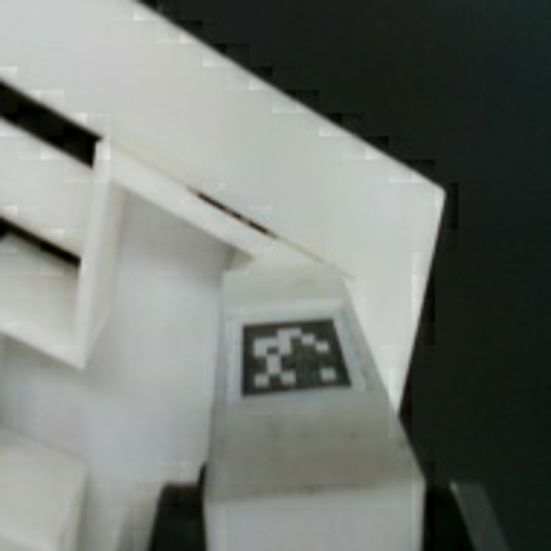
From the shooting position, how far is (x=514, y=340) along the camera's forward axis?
0.17 meters

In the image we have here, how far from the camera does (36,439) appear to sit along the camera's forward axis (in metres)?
0.16

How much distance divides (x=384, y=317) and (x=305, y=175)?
0.107ft

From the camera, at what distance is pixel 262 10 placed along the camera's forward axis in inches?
5.68

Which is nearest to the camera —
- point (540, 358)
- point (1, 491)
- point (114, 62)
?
point (114, 62)

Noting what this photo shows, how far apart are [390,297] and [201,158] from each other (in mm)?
57

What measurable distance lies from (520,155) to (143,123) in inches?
4.85

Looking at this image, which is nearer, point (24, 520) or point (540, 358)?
point (24, 520)

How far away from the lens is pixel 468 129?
6.05 inches

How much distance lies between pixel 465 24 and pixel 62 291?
136 mm

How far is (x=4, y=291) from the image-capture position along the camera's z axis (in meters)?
0.13

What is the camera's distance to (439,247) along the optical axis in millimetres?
159

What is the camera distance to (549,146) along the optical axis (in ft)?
0.51

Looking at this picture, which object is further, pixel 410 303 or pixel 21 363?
pixel 21 363

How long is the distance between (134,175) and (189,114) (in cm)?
1.7

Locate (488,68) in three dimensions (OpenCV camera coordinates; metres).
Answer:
(0.070, -0.038, 0.151)

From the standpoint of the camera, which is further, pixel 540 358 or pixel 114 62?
pixel 540 358

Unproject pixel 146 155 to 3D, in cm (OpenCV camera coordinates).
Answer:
(-3.4, -1.8, 12.2)

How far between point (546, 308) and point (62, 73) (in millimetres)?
163

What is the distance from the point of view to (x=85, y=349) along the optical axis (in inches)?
5.11

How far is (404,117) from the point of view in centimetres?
15.2

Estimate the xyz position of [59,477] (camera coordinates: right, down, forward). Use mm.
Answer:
(-72, 38, 153)

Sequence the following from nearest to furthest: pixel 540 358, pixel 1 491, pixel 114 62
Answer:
pixel 114 62, pixel 1 491, pixel 540 358
